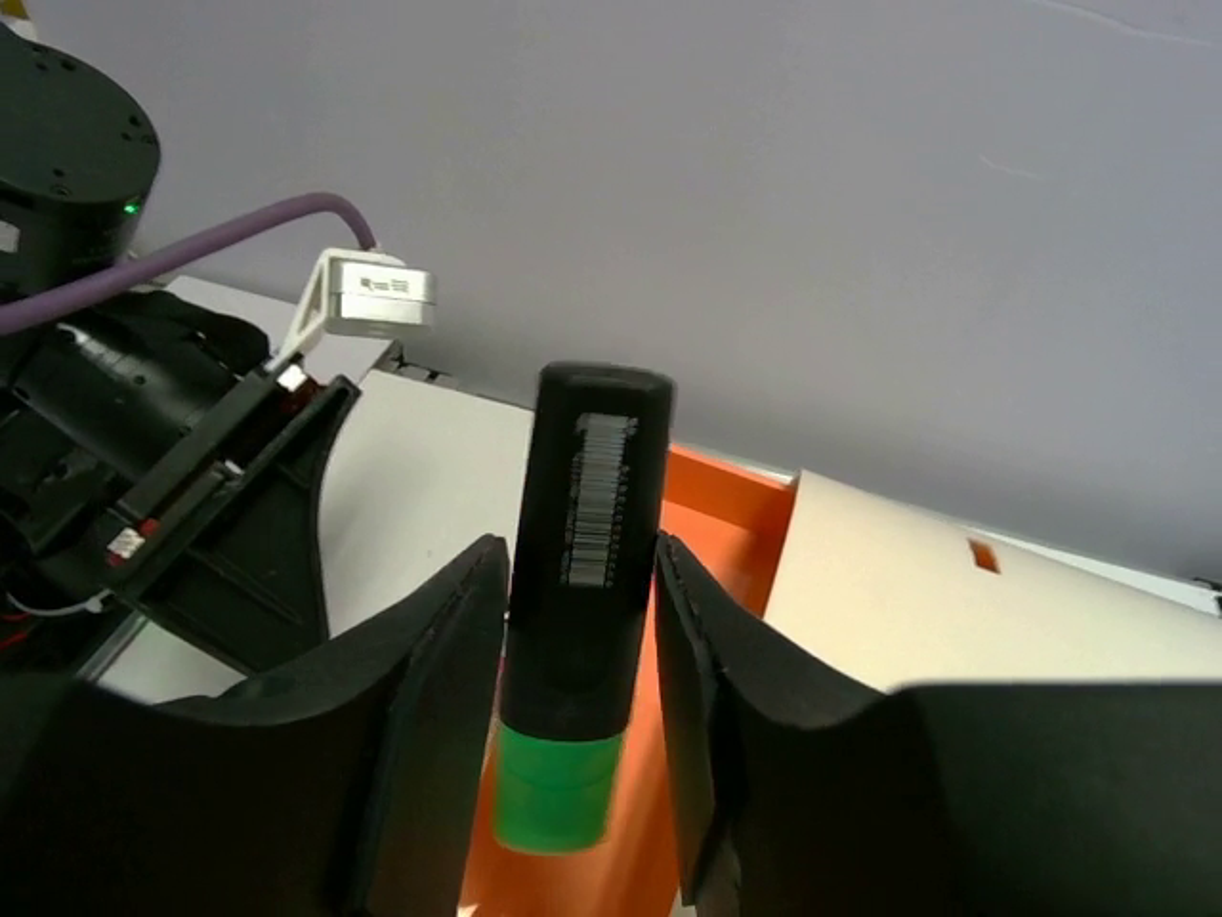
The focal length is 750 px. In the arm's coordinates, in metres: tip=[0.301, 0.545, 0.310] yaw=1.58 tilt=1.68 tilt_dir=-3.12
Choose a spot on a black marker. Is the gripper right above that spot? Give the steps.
Black marker: at (600, 440)
Spot straight below the gripper: (579, 553)
Gap right in the picture ≈ 0.001 m
Gap up in the picture ≈ 0.002 m
Picture right, in the arm's axes = (cos(yaw), sin(yaw)) = (cos(1.58), sin(1.58)) = (-0.009, 1.000)
Picture up, in the arm's axes = (-sin(yaw), cos(yaw)) = (-1.000, -0.009)
Move = gap right · picture right + gap up · picture up = 0.001 · (-0.009, 1.000) + 0.002 · (-1.000, -0.009) = (-0.002, 0.001) m
New position = tip + move = (0.301, 0.545) + (-0.002, 0.001) = (0.299, 0.546) m
Distance to move = √((-0.002)² + 0.001²) = 0.002 m
Lined up (within 0.02 m)? 0.002 < 0.02, so yes
